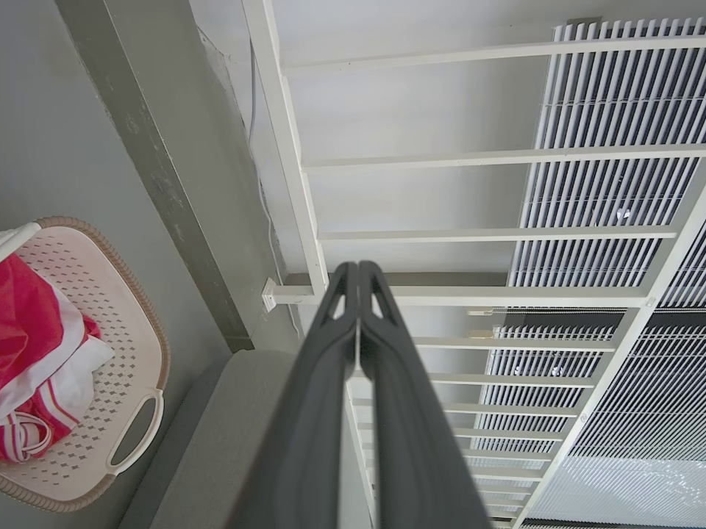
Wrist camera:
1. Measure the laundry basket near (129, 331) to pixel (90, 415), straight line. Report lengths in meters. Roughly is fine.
My estimate is 0.12 m.
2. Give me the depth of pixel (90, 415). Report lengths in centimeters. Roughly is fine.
The camera is 46 cm from pixel (90, 415).
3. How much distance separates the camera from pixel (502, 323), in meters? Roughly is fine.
I'd say 1.11 m.
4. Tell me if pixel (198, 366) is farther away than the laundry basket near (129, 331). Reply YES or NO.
YES
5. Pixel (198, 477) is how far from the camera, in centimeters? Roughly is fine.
I'd say 57 cm.
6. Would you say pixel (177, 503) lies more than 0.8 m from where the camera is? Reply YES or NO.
NO
